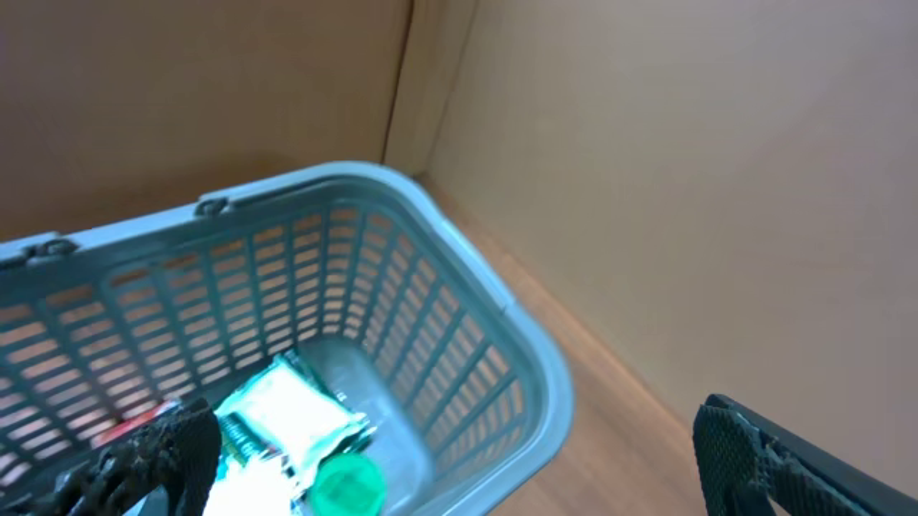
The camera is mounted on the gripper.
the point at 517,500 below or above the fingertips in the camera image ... below
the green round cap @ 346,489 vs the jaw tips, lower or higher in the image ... lower
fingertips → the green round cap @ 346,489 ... 416 mm
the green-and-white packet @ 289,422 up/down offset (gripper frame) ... down by 280 mm
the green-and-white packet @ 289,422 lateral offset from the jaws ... left by 173 mm
